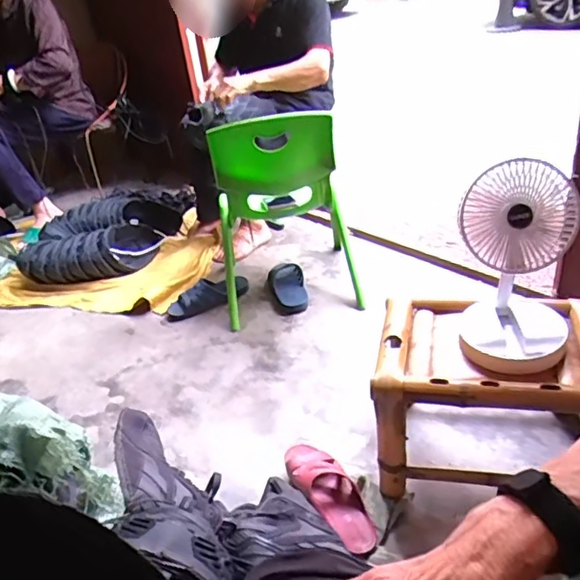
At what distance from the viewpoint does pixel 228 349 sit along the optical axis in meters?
1.413

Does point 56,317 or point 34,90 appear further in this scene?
point 34,90

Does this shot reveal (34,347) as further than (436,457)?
Yes

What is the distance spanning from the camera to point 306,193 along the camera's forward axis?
1355 mm

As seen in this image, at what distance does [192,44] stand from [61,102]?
0.581m

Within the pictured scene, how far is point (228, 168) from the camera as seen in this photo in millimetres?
1329

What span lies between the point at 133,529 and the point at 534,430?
81.5 cm

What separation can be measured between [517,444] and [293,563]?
74.5cm

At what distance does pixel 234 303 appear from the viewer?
5.089 feet

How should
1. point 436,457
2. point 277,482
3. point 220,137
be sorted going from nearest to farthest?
1. point 277,482
2. point 436,457
3. point 220,137

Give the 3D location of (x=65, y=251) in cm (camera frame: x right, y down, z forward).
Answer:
(-71.7, -12.2, 175.5)

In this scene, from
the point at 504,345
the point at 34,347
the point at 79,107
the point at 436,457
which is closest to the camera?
the point at 504,345

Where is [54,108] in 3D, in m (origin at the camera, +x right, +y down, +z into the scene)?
(-0.908, -0.698, 2.119)

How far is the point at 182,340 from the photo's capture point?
4.715 feet

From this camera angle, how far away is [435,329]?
3.189 feet

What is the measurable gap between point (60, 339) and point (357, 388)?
0.880 metres

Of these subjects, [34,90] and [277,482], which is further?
[34,90]

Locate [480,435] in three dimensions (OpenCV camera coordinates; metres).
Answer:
(0.370, 0.282, 1.070)

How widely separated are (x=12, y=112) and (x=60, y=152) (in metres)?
0.262

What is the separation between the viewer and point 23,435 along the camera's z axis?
829 millimetres

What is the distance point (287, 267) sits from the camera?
1621 millimetres

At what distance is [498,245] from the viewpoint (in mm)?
803

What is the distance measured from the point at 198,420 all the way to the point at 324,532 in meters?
0.629
